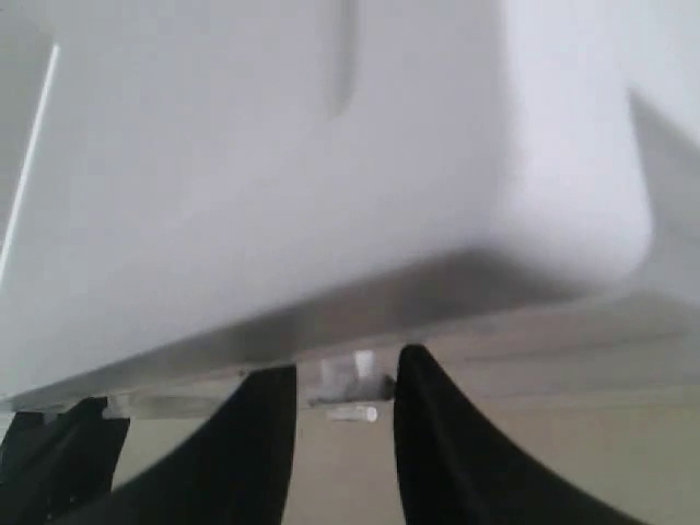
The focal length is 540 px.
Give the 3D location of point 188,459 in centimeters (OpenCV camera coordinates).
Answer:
(-2.2, 3.0, 7.4)

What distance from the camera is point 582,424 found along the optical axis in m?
0.263

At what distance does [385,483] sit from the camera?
0.354m

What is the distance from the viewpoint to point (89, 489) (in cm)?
28.7

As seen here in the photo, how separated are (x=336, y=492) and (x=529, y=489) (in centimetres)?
35.8

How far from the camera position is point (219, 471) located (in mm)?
70

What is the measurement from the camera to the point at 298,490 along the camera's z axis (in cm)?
42.9

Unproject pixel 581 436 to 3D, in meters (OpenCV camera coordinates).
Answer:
(0.112, 0.095, 0.262)

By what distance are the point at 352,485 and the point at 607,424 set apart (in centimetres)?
19.2

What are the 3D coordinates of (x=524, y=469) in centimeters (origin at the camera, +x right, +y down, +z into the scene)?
(2.4, 3.1, 7.3)

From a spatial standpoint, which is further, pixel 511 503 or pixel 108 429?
pixel 108 429

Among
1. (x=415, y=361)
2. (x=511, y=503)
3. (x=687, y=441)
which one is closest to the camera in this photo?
(x=511, y=503)

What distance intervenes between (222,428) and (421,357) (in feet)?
0.143

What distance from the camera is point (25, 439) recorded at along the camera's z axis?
287mm

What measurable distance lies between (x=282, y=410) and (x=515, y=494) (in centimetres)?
4.6

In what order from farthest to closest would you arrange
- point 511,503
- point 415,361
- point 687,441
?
point 687,441
point 415,361
point 511,503

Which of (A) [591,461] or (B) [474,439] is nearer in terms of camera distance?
(B) [474,439]

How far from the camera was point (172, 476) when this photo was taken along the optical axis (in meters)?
0.069

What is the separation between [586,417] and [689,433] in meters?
0.045

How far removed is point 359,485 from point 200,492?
337mm

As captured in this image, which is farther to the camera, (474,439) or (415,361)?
(415,361)

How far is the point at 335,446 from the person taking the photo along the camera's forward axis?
40.3 cm

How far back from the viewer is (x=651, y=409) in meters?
0.240
